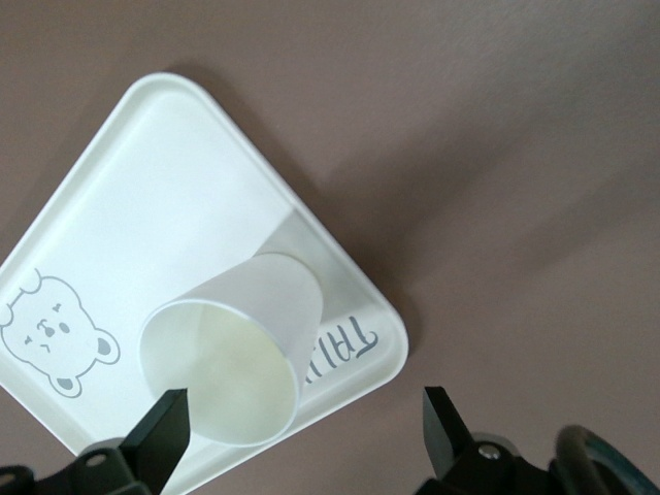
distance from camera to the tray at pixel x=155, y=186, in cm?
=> About 24.0 centimeters.
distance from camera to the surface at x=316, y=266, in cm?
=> About 23.1 centimeters.
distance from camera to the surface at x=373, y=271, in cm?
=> About 22.8 centimeters.
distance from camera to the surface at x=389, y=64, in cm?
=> About 19.0 centimeters.
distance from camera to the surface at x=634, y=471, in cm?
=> About 11.4 centimeters.
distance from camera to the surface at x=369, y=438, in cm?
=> About 26.9 centimeters.
